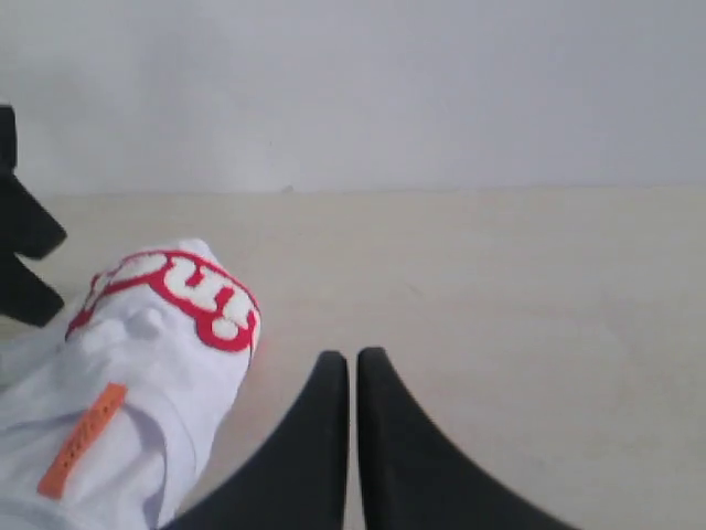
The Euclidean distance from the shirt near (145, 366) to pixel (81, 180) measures 53 centimetres.
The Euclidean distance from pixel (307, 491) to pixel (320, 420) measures 2 centimetres.
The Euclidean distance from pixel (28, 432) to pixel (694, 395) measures 42 centimetres.
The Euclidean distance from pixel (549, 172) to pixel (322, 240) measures 29 centimetres.
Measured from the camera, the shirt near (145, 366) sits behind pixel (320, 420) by 25 centimetres.
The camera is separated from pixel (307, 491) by 7 centimetres.
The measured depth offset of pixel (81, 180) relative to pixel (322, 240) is 16 centimetres.
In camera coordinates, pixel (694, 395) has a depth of 37 centimetres.
